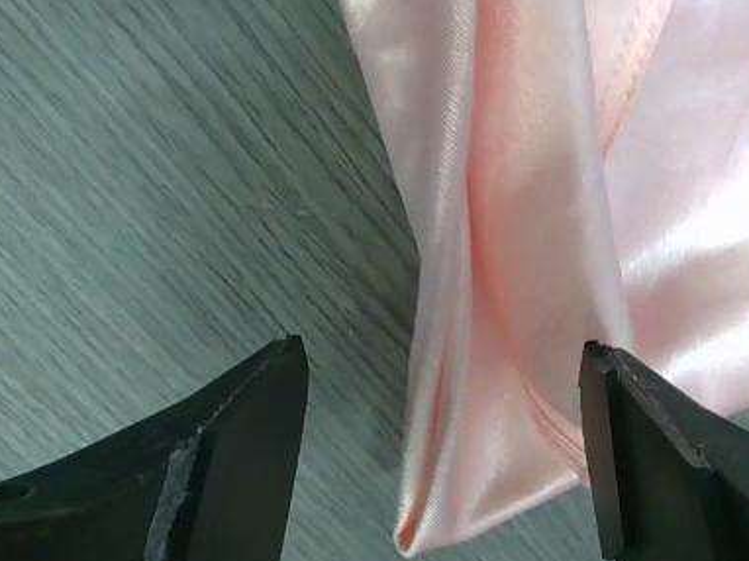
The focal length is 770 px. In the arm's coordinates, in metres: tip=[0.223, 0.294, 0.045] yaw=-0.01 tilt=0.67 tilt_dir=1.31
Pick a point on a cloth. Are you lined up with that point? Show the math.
Cloth: at (724, 75)
Where the gripper would land if it went straight down: (429, 339)
Offset right in the picture ≈ 0.069 m
Offset up in the picture ≈ 0.058 m
Picture right, in the arm's axes = (cos(yaw), sin(yaw)) = (cos(-0.01), sin(-0.01)) = (1.000, -0.010)
Picture up, in the arm's axes = (-sin(yaw), cos(yaw)) = (0.010, 1.000)
Move = offset right · picture right + offset up · picture up = 0.069 · (1.000, -0.010) + 0.058 · (0.010, 1.000) = (0.070, 0.057) m
New position = tip + move = (0.223, 0.294) + (0.070, 0.057) = (0.293, 0.351) m
Distance to move = √(0.070² + 0.057²) = 0.090 m
Lined up (within 0.02 m)? 0.090 ≥ 0.02, so no
